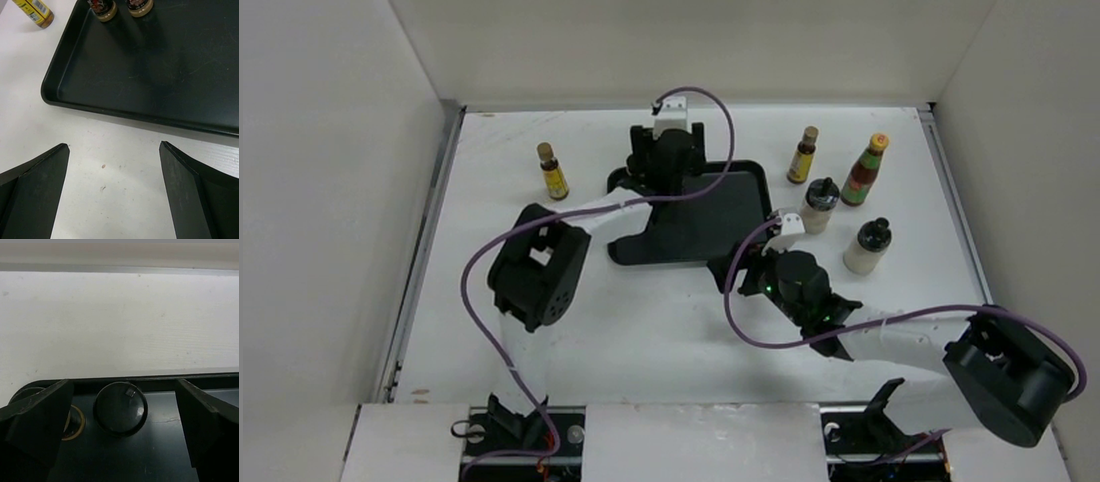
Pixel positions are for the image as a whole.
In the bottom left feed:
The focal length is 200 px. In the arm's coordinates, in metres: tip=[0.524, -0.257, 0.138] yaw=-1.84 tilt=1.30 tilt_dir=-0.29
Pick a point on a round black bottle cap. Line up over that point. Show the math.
Round black bottle cap: at (120, 408)
Spot straight below the gripper: (122, 386)
Gap right in the image ≈ -0.002 m
Gap up in the image ≈ -0.017 m
Image right, in the arm's axes = (cos(yaw), sin(yaw)) = (cos(-1.84), sin(-1.84)) = (-0.266, -0.964)
Image up, in the arm's axes = (-sin(yaw), cos(yaw)) = (0.964, -0.266)
Move = gap right * image right + gap up * image up = -0.002 * (-0.266, -0.964) + (-0.017) * (0.964, -0.266) = (-0.016, 0.006) m
New position = tip + move = (0.524, -0.257) + (-0.016, 0.006) = (0.508, -0.251) m
Length of the move = sqrt((-0.016)^2 + 0.006^2) = 0.017 m
Already lined up (within 0.02 m)? 0.017 < 0.02, so yes
